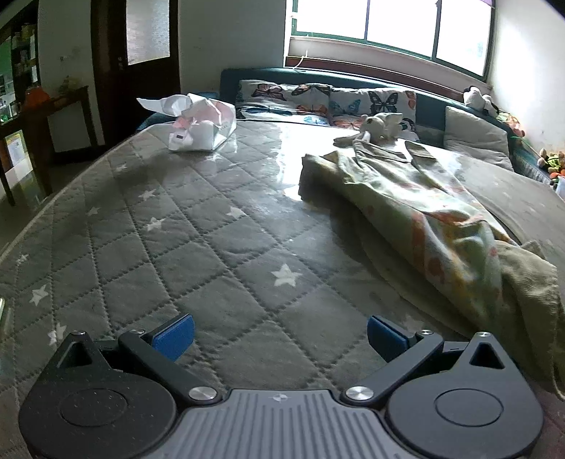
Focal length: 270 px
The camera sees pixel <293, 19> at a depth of 1.98 metres.
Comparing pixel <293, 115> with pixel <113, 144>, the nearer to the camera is pixel <293, 115>.
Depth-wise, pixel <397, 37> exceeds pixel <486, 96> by 0.42 metres.
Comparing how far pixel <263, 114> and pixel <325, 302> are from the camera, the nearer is pixel <325, 302>.
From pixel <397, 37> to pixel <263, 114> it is 1.79 metres.
